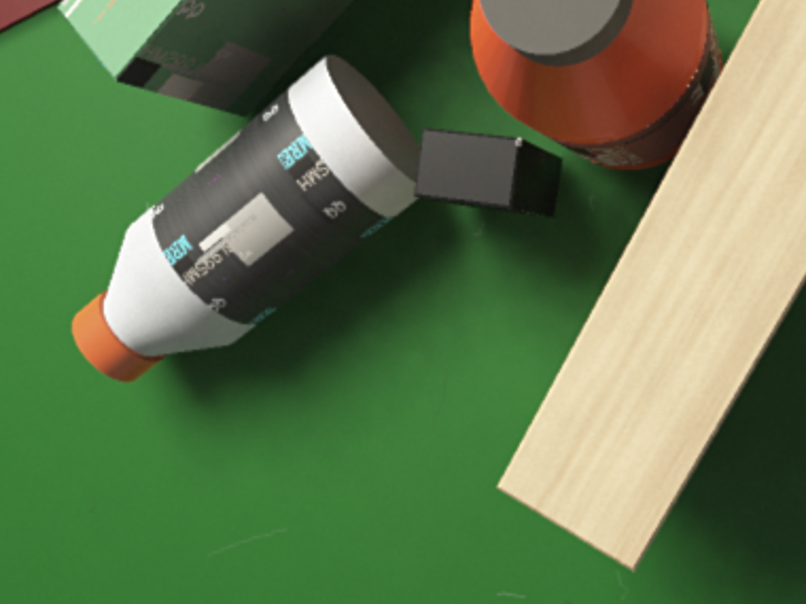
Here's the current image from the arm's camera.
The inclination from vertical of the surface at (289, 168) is 85°.
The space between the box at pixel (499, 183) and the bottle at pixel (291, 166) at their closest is 0.7 cm.
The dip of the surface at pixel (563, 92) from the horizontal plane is 59°.
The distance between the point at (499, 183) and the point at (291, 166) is 6.5 cm.
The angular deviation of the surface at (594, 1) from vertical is 90°.
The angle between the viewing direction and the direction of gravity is 21°.
